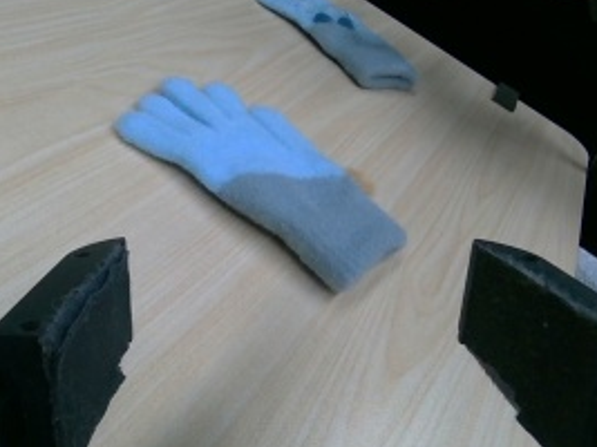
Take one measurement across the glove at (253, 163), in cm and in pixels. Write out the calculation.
True size: about 13.1 cm
Opposite edges: (154, 92), (383, 257)
Size in pixels = sqrt((383 - 154)^2 + (257 - 92)^2) = 282 px
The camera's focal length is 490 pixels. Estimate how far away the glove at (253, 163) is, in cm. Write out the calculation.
Distance = focal length * true size / size in pixels = 490 * 13.1 / 282 = 22.8 cm
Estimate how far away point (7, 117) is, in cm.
19.6
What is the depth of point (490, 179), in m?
0.309
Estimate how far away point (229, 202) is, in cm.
19.8
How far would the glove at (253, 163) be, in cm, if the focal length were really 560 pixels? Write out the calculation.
Distance = focal length * true size / size in pixels = 560 * 13.1 / 282 = 26.0 cm
